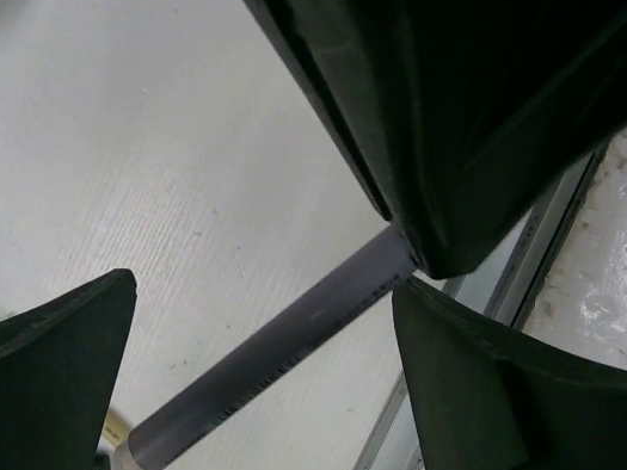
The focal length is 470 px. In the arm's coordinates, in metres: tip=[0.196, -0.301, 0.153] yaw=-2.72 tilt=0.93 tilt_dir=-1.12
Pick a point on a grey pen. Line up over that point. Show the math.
Grey pen: pixel (350, 289)
Where the gripper would land: (278, 265)
Error right in the image ≈ 0.023 m
Error up in the image ≈ 0.002 m
Image right, in the arm's axes = (cos(yaw), sin(yaw)) = (cos(-2.72), sin(-2.72)) = (-0.912, -0.409)
Image up, in the arm's axes = (-sin(yaw), cos(yaw)) = (0.409, -0.912)
Move = error right × image right + error up × image up = 0.023 × (-0.912, -0.409) + 0.002 × (0.409, -0.912) = (-0.020, -0.011) m
New position = tip + move = (0.196, -0.301) + (-0.020, -0.011) = (0.176, -0.312) m
Length of the move = √((-0.020)² + (-0.011)²) = 0.023 m
Lined up to begin with (within 0.02 m)? 0.023 ≥ 0.02, so no
